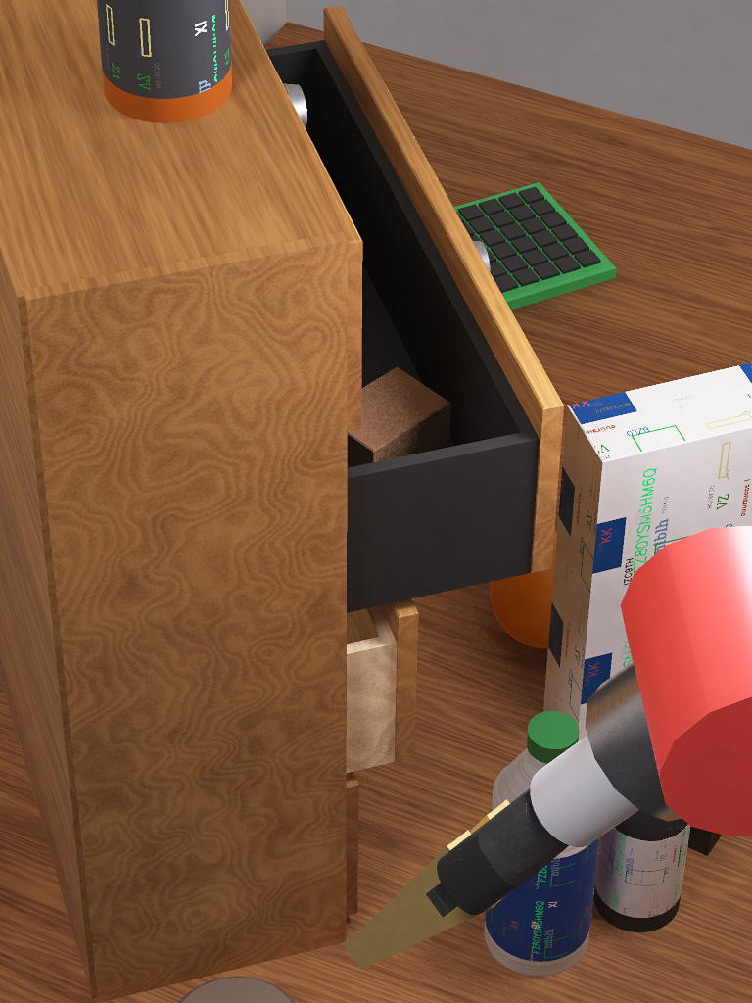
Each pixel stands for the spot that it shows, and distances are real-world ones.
[INFO] direct distance the spot at (489, 41)–the spot at (220, 744): 9 feet
[INFO] the spot at (586, 555) distance to camera: 5 feet
[INFO] the spot at (534, 191) depth from viewpoint: 7 feet
[INFO] front-most of the spot at (489, 41), the spot at (331, 675): the spot at (331, 675)
[INFO] the spot at (421, 523) depth from viewpoint: 5 feet
[INFO] the spot at (220, 744) distance to camera: 5 feet
[INFO] depth at the spot at (513, 787): 5 feet
